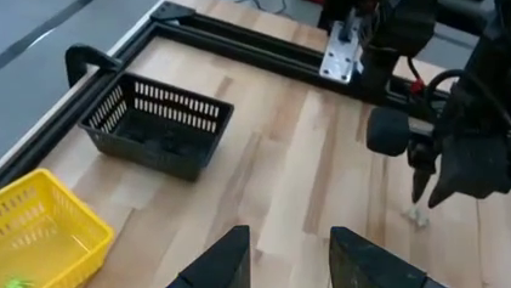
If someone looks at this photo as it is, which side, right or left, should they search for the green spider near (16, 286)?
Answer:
Left
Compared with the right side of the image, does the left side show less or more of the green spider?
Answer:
More
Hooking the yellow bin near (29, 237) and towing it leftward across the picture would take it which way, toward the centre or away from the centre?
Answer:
Away from the centre
